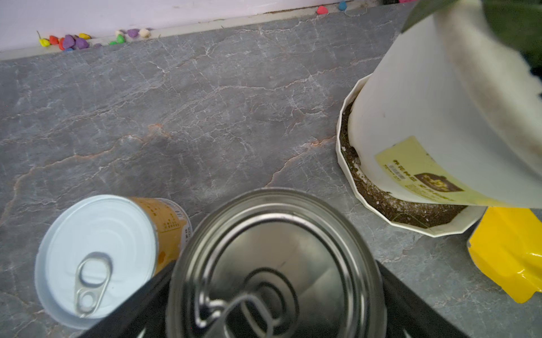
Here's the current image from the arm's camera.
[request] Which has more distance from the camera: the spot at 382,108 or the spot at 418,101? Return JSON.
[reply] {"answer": "spot at 382,108"}
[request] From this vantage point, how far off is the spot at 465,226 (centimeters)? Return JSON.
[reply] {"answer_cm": 17.1}
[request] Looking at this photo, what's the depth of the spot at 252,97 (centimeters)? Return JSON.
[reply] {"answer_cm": 21.0}
